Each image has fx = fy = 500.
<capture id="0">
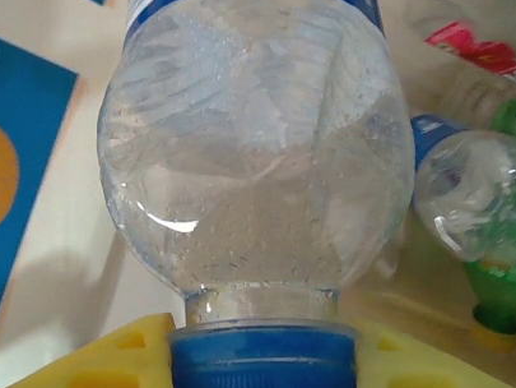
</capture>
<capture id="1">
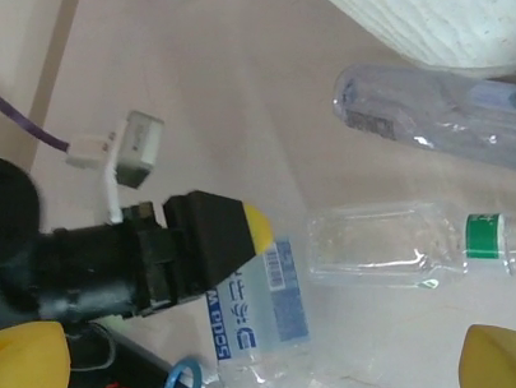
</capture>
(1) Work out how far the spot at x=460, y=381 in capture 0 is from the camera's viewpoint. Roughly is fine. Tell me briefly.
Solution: Around 3 in.
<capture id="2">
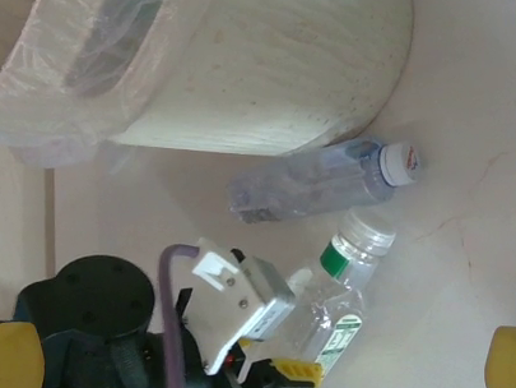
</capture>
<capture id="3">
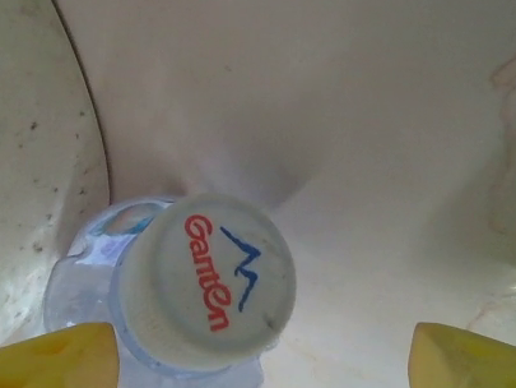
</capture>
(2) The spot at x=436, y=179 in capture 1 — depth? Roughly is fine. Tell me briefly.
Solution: 15 in, roughly.
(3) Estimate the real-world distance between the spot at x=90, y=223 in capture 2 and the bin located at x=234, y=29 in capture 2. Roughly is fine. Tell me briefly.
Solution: roughly 22 in
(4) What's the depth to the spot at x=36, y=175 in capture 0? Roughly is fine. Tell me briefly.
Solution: It's 28 in away.
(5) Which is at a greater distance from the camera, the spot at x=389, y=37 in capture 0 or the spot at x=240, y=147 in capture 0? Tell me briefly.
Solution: It's the spot at x=389, y=37 in capture 0.
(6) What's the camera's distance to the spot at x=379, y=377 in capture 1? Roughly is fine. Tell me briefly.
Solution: About 15 in.
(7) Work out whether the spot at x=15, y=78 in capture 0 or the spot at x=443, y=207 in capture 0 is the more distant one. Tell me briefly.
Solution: The spot at x=15, y=78 in capture 0 is deeper.
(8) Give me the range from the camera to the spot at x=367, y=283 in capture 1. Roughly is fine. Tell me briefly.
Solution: About 15 in.
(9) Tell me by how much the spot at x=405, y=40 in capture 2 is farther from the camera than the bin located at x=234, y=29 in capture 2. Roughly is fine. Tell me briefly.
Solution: It's 5 in deeper.
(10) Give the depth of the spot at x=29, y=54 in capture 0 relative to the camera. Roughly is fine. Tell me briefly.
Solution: The camera is 26 in from the spot at x=29, y=54 in capture 0.
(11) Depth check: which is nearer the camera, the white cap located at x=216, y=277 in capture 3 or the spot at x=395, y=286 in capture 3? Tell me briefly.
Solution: Closer: the white cap located at x=216, y=277 in capture 3
